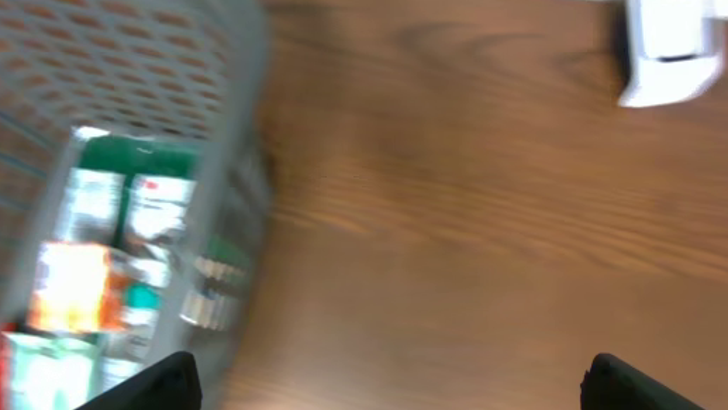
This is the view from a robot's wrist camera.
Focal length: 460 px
**Question:** How far off is the surface at (80, 192) from whoever took this picture? No need to be exact.
**Answer:** 19 in

**Question:** Can you estimate how far the surface at (382, 179) is from the surface at (17, 165)? No need to be exact.
**Answer:** 14 in

**Question:** If you stretched a string from the surface at (620, 73) straight to the surface at (538, 309), how long would it be? No need to be exact.
**Answer:** 12 in

**Question:** what's the real distance the surface at (299, 262) to the surface at (26, 312)
No need to be exact.
**Answer:** 10 in

**Question:** The surface at (299, 262): less than 30 in from camera?
**Answer:** yep

**Question:** I need the depth offset of the surface at (620, 73) relative to the surface at (26, 312), please. No need to be exact.
**Answer:** 4 in

**Question:** please estimate depth for the surface at (538, 309)
No need to be exact.
**Answer:** 19 in

**Question:** Depth to the surface at (17, 165), please. No need to be exact.
**Answer:** 17 in

